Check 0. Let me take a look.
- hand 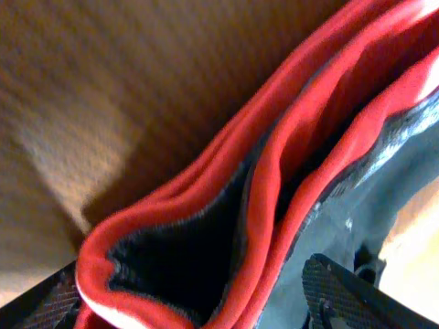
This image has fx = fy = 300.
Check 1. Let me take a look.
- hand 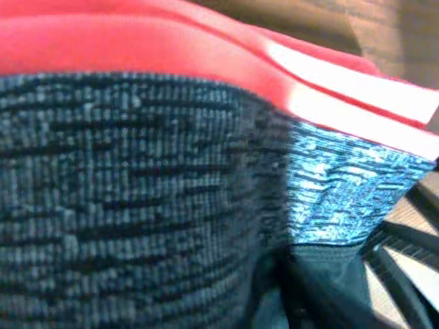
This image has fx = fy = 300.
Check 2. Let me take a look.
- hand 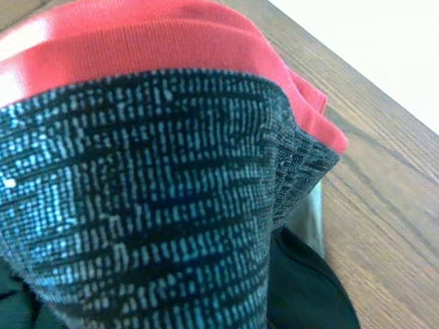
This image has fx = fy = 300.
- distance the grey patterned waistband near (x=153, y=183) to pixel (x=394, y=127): 16 in
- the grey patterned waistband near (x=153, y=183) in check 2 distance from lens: 2 in
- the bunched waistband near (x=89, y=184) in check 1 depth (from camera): 2 in
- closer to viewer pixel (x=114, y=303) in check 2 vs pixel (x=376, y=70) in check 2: Pixel (x=114, y=303) in check 2
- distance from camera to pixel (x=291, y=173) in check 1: 3 in
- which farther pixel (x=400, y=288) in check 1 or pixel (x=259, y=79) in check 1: Pixel (x=400, y=288) in check 1
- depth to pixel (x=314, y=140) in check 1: 3 in
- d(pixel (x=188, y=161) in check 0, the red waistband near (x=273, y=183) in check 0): 1 in
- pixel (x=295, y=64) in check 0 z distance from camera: 3 in
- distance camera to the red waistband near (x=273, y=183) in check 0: 3 in
